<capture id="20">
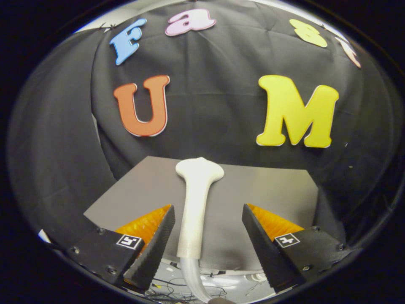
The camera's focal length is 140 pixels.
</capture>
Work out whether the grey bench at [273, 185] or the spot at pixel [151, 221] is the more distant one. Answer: The grey bench at [273, 185], by depth.
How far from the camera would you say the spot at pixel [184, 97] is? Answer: Somewhere near 440 mm.
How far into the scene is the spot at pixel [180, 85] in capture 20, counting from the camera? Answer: Estimated at 418 mm.
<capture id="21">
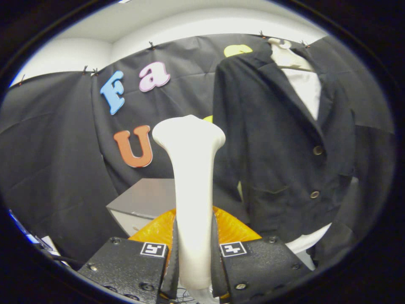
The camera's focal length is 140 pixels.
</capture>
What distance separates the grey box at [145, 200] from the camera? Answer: 432 mm, roughly.
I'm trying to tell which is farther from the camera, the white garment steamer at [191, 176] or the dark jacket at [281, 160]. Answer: That's the dark jacket.
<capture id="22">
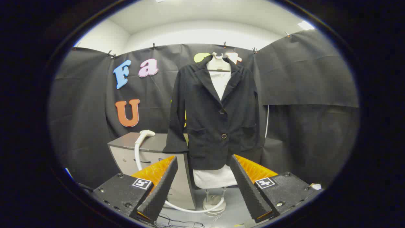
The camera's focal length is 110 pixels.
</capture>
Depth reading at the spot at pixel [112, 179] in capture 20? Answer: Roughly 621 mm from the viewpoint.
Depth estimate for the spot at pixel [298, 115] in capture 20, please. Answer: It's roughly 374 mm from the lens.
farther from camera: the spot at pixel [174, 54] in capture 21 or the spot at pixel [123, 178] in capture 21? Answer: The spot at pixel [123, 178] in capture 21, by depth.
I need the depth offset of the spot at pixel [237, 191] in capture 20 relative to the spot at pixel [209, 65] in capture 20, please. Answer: Roughly -128 mm.
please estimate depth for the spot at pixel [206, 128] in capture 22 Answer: Estimated at 440 mm.
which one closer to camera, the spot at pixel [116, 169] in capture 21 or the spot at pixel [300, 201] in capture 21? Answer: The spot at pixel [300, 201] in capture 21, I think.
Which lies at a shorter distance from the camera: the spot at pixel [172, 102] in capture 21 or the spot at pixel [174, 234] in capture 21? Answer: The spot at pixel [174, 234] in capture 21.
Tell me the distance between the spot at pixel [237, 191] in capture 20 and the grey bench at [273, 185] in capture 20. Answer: roughly 84 mm
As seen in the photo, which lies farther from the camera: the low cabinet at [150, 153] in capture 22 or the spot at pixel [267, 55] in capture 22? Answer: The spot at pixel [267, 55] in capture 22, by depth.
